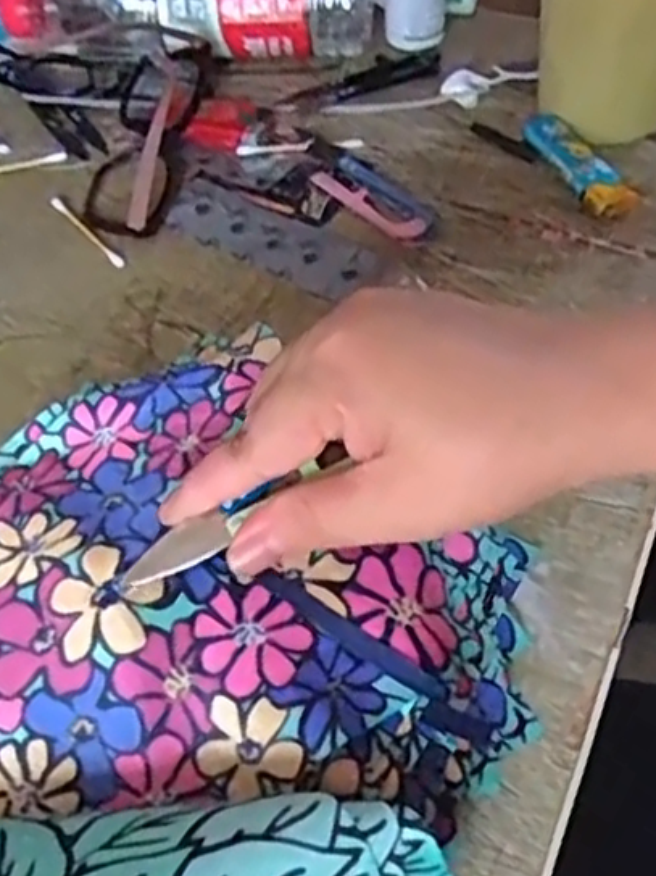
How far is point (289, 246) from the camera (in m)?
0.493
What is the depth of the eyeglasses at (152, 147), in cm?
53.2
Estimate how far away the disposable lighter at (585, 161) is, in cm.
51.6
